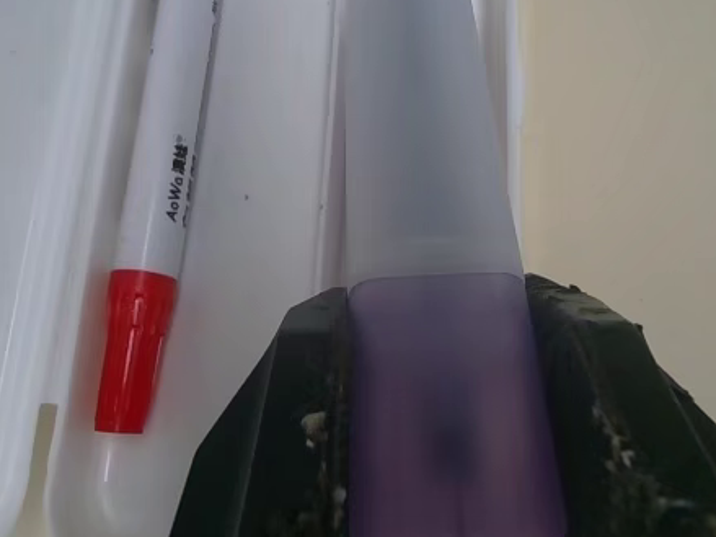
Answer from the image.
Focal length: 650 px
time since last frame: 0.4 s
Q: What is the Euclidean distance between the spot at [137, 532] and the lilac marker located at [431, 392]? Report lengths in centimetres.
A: 8.6 cm.
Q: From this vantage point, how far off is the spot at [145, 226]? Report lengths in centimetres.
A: 13.9 cm.
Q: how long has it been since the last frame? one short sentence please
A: it's been 0.4 s since the last frame.
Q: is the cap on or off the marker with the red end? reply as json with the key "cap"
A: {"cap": "on"}
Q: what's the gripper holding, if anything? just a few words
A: a pale and purple tube-like object
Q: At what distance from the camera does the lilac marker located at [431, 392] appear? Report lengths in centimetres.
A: 8.1 cm.
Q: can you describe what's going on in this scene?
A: a dark, worn gripper is closed around a smooth object that's pale at one end and purple at the other. behind it there's white plastic tray-like storage with a red-capped white marker lying in it. a plain cream surface shows along the right side.
